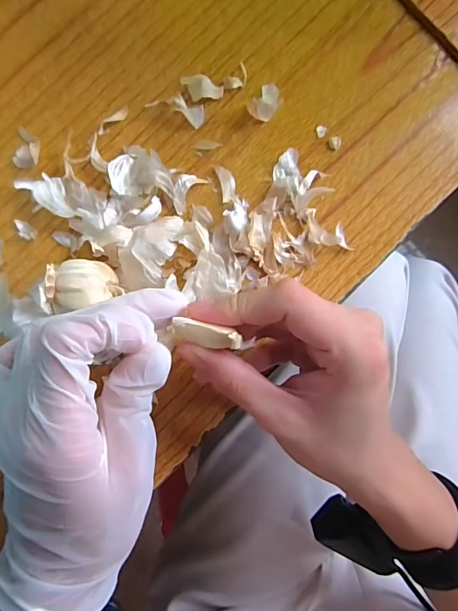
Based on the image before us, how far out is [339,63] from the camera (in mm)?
273

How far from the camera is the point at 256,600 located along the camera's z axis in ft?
1.078

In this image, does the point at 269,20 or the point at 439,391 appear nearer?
the point at 269,20

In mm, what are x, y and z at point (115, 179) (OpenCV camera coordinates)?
(-66, -73, 246)

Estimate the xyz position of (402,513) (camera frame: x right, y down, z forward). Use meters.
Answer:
(0.095, 0.115, 0.229)

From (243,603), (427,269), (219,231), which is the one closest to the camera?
(219,231)

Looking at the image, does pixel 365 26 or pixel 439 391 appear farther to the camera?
pixel 439 391

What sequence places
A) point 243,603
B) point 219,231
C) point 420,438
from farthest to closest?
point 420,438, point 243,603, point 219,231

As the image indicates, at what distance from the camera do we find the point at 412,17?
0.912 ft

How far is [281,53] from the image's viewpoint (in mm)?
271

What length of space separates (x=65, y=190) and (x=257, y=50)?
14.5 cm

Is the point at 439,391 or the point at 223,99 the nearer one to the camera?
the point at 223,99

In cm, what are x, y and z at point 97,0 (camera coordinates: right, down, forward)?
(-8.0, -18.4, 26.3)

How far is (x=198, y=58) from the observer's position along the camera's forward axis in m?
0.266

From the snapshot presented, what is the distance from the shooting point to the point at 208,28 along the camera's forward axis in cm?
26.8

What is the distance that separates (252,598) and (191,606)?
0.192ft

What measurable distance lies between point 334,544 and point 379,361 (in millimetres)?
183

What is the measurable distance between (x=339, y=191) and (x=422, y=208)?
0.053m

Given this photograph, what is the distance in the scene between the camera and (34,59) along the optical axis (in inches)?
10.19

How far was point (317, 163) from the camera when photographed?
26.7 centimetres

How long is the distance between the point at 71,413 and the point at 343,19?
0.280 meters

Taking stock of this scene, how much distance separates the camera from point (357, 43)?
0.275 meters

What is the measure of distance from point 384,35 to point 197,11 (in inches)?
4.56
